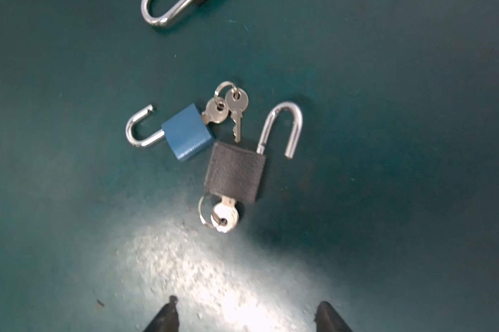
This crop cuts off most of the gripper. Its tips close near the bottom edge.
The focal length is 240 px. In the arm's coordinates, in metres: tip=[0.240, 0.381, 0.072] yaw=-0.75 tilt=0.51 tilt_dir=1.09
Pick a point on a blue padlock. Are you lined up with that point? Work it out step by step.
Blue padlock: at (186, 130)
Going straight down, the gripper lands at: (258, 267)
Error right in the picture ≈ -0.041 m
Error up in the picture ≈ 0.078 m
Picture right, in the arm's axes = (cos(yaw), sin(yaw)) = (cos(-0.75), sin(-0.75)) = (0.732, -0.682)
Picture up, in the arm's axes = (-sin(yaw), cos(yaw)) = (0.682, 0.732)
Move = error right × picture right + error up × picture up = -0.041 × (0.732, -0.682) + 0.078 × (0.682, 0.732) = (0.023, 0.085) m
Goal = tip + move = (0.240, 0.381) + (0.023, 0.085) = (0.263, 0.466) m
Distance to move = √(0.023² + 0.085²) = 0.088 m
Lined up (within 0.02 m)? 0.088 ≥ 0.02, so no
